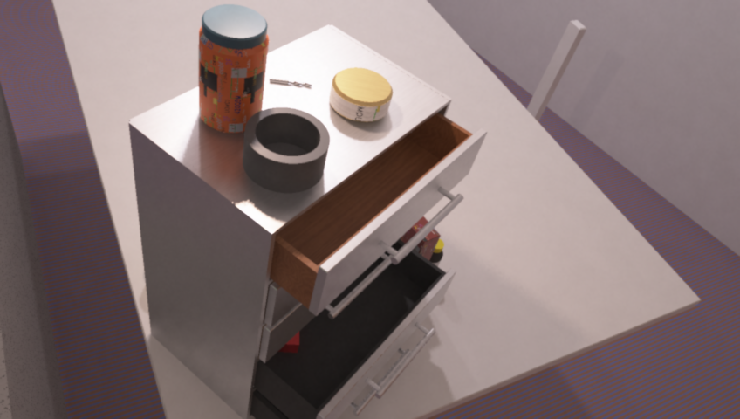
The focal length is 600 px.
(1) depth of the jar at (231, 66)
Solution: about 0.677 m
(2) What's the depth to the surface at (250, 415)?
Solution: about 1.015 m
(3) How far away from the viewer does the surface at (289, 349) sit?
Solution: about 0.992 m
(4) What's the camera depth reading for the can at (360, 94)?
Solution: about 0.806 m
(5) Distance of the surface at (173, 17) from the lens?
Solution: about 1.763 m
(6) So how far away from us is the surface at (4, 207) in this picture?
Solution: about 1.357 m
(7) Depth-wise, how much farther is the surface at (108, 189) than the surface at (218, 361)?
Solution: about 0.335 m
